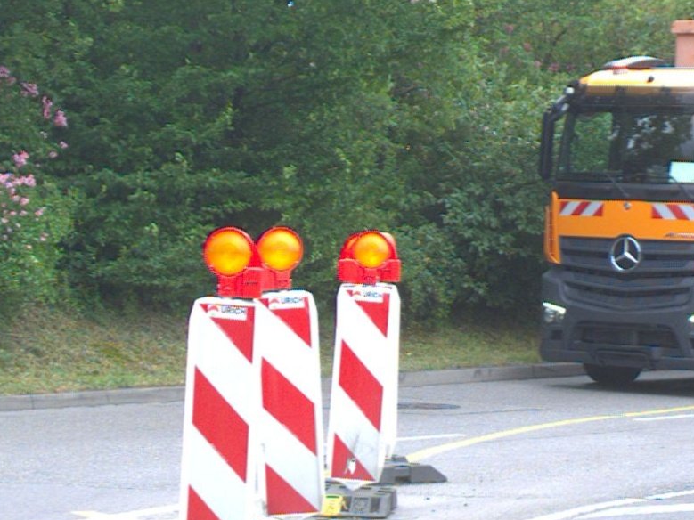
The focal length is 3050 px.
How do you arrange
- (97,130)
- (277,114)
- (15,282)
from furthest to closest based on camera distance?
(277,114) > (97,130) > (15,282)

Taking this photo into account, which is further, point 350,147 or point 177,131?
point 350,147

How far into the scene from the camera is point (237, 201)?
1251 inches

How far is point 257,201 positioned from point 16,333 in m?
4.10

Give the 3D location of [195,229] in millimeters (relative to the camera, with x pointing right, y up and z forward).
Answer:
(-1528, 306, 30814)

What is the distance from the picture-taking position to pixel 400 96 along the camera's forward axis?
3427 centimetres

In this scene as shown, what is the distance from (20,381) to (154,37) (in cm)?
628

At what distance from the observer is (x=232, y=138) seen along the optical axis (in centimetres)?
3092

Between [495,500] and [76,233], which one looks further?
[76,233]

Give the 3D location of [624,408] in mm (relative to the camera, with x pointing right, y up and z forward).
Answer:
(2469, -1311, 27107)

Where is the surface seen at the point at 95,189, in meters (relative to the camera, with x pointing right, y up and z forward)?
(-2.47, 0.70, 30.05)

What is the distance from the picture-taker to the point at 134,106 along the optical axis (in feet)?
98.7

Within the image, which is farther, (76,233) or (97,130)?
(97,130)

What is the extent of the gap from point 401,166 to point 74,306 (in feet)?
24.2

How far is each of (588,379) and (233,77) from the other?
4.75 m

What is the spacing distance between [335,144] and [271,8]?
2480mm

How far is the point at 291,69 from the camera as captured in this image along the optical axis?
104 feet

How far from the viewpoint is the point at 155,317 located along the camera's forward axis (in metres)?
30.5

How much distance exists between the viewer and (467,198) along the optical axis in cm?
3513

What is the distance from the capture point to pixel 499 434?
2280cm

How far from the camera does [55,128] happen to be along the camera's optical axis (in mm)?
28903

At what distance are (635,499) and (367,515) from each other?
5.86 ft

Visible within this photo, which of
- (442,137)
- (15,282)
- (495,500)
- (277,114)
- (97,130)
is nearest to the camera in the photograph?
(495,500)
